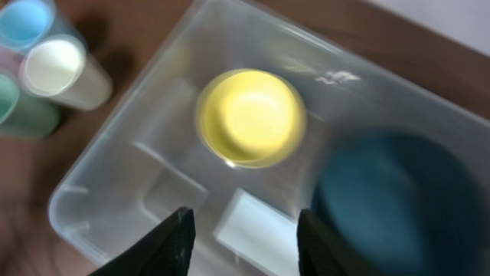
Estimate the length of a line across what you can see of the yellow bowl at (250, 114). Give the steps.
Actual size ≈ 12.2 cm
Opposite edges: (244, 166), (257, 71)
Size in the image = √((257 − 244)² + (166 − 71)²) = 96 px
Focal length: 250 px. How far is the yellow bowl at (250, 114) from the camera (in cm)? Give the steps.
Distance from the camera = focal length × actual size / size in the image = 250 × 12.2 / 96 = 31.8 cm
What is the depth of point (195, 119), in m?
0.358
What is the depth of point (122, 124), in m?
0.247
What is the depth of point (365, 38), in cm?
39.3
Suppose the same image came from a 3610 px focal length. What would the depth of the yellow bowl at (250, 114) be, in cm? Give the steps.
Distance from the camera = focal length × actual size / size in the image = 3610 × 12.2 / 96 = 458.8 cm
